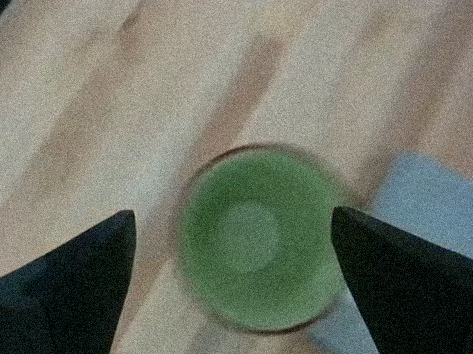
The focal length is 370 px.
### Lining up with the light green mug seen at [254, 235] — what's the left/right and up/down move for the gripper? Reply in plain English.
2 cm to the right and 3 cm down to line up with the light green mug seen at [254, 235].

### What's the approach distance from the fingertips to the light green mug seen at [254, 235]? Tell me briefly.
Around 5 cm to go.

